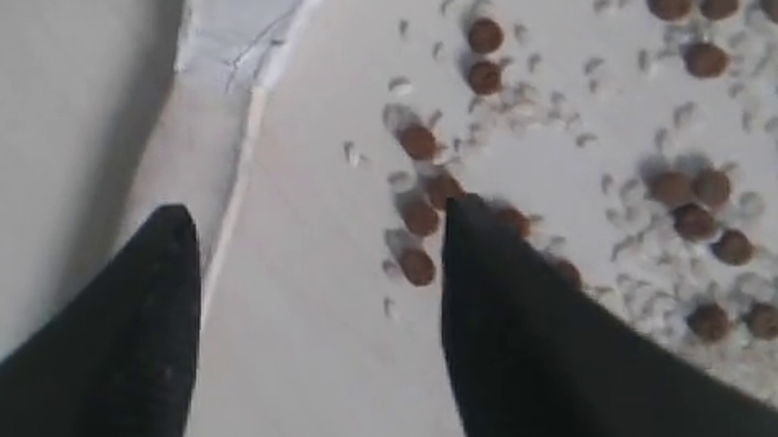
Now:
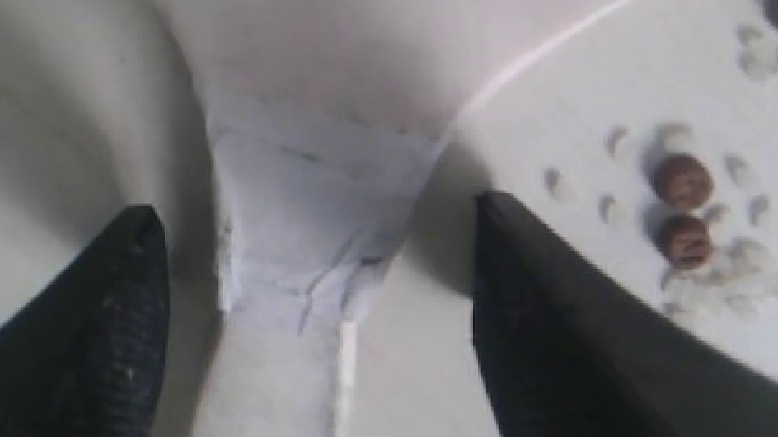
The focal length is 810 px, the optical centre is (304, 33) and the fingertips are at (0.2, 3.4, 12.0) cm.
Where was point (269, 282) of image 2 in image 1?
[211, 53]
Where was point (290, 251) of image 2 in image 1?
[228, 33]
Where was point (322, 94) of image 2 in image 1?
out of view
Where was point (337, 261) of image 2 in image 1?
[256, 41]
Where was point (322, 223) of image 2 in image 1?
[250, 16]
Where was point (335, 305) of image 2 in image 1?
[251, 74]
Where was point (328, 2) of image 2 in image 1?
out of view
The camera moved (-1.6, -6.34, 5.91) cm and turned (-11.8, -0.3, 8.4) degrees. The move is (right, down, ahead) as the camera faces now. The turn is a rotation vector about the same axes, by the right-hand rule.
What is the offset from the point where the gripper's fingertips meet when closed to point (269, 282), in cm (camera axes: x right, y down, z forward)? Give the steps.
Match in image 1: (211, 53)
Lens distortion: small
Corrected for the turn = (211, 53) rotated by (11.8, 0.3, -8.4) degrees = (206, -101)
Disparity in y = -101 − 282 = -383 px
Pixels from centre = -101 − 33 = -134 px
Depth = (focal length × move down − pixels from centre × move ahead) ÷ disparity = (810 × (-6.34) − (-134) × 5.91) ÷ (-383) = (-5135.4 − (-791.94)) ÷ (-383) = -4343.46 ÷ (-383) = 11.3 cm
Right of the camera = (x − centre x) × depth ÷ focal length = (269 − 304) × 11.3 ÷ 810 = -0.5 cm
Down from the camera = (y − centre y) × depth ÷ focal length = (282 − 33) × 11.3 ÷ 810 = 3.5 cm
From the fingertips = (right, down, depth) − fingertips = (-0.5, 3.5, 11.3) − (0.2, 3.4, 12.0) = (-0.7, 0.1, -0.7) cm
Is that point where the fingertips would close? yes
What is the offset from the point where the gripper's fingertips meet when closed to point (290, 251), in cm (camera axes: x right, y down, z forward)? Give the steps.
Match in image 1: (228, 33)
Lens distortion: small
Corrected for the turn = (228, 33) rotated by (11.8, 0.3, -8.4) degrees = (219, -124)
Disparity in y = -124 − 251 = -375 px
Pixels from centre = -124 − 33 = -157 px
Depth = (focal length × move down − pixels from centre × move ahead) ÷ disparity = (810 × (-6.34) − (-157) × 5.91) ÷ (-375) = (-5135.4 − (-927.87)) ÷ (-375) = -4207.53 ÷ (-375) = 11.2 cm
Right of the camera = (x − centre x) × depth ÷ focal length = (290 − 304) × 11.2 ÷ 810 = -0.2 cm
Down from the camera = (y − centre y) × depth ÷ focal length = (251 − 33) × 11.2 ÷ 810 = 3.0 cm
From the fingertips = (right, down, depth) − fingertips = (-0.2, 3.0, 11.2) − (0.2, 3.4, 12.0) = (-0.4, -0.4, -0.8) cm
Is that point where the fingertips would close? yes
